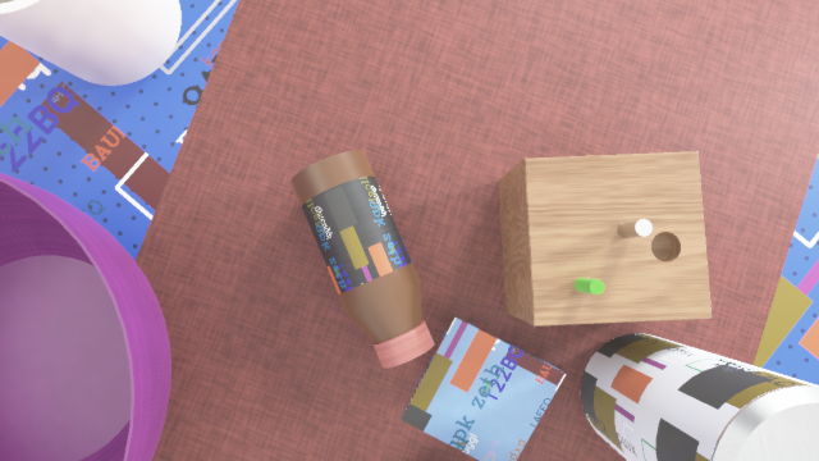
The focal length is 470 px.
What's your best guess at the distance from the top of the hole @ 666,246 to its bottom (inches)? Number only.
0.3

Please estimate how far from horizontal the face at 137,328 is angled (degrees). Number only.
88

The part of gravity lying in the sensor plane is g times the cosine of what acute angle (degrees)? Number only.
86

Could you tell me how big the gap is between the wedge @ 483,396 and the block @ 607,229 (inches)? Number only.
0.6

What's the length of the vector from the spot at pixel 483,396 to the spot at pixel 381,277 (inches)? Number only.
3.7

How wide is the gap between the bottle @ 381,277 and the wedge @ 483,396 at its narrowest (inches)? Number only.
0.3

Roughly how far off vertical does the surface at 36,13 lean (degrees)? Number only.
0

